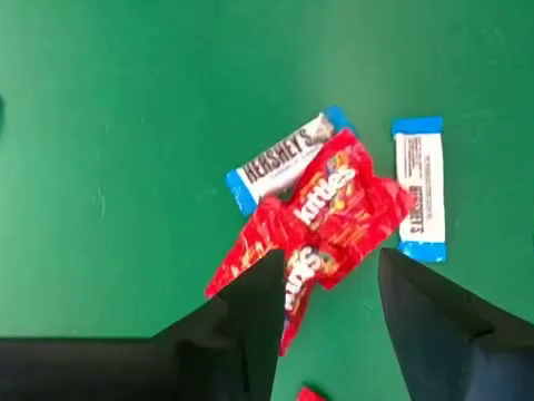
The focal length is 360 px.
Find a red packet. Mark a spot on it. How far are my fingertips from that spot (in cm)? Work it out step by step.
Where the fingertips would meet: pixel (337, 266), depth ≈ 11.0 cm
Red packet: pixel (347, 207), depth ≈ 23.4 cm
Forward = object depth - fingertip depth = 23.4 - 11.0 = 12.4 cm
Right of the fingertips ≈ 1.8 cm
Down from the fingertips ≈ -1.6 cm
Total distance = √(forward² + right² + down²) = √(12.4² + 1.8² + (-1.6)²) = 12.6 cm
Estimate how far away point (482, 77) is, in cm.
24.7
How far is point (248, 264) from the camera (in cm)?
23.4
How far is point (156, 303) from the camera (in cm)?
24.8
